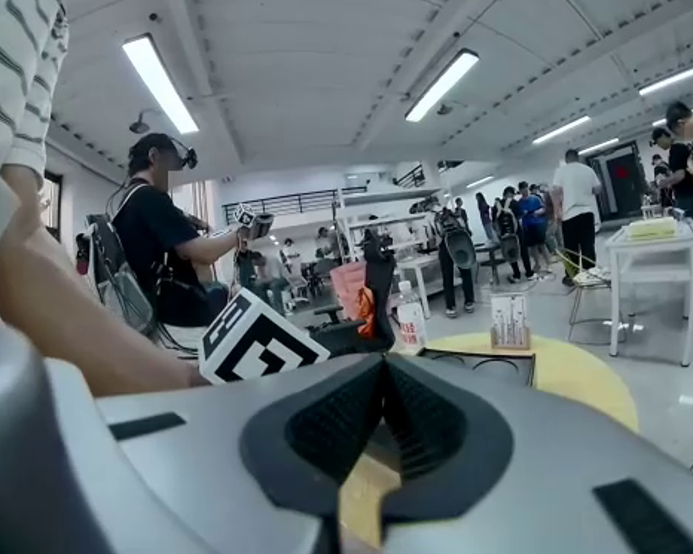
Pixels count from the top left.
The depth of the surface at (305, 238) exceeds that of the surface at (320, 392) by 4.29 m.
The vector from the surface at (284, 76) to the surface at (347, 122) has a length of 1.23 m.
Of the surface at (484, 106) and the surface at (524, 226), the lower depth value goes to the surface at (484, 106).
The depth of the surface at (342, 55) is 1.54 m.
The distance between the camera and the surface at (284, 76) comes out to 1.74 m.
From where the picture was taken, the surface at (347, 122) is about 2.76 m away.
